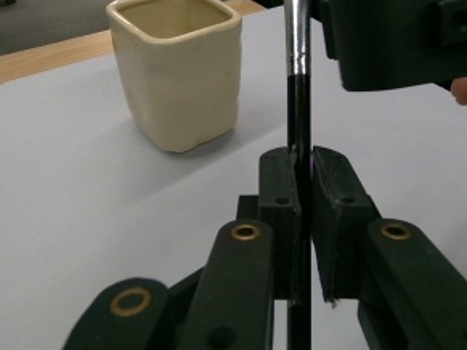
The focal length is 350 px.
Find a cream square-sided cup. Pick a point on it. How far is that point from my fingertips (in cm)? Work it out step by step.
Where the fingertips would meet: at (294, 180), depth ≈ 11.4 cm
Cream square-sided cup: at (175, 26), depth ≈ 30.2 cm
Forward = object depth - fingertip depth = 30.2 - 11.4 = 18.8 cm
Right of the fingertips ≈ -8.7 cm
Down from the fingertips ≈ -12.1 cm
Distance = √(forward² + right² + down²) = √(18.8² + (-8.7)² + (-12.1)²) = 24.0 cm
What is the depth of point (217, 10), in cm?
27.3
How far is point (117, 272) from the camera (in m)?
0.224
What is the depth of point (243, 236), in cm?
7.1
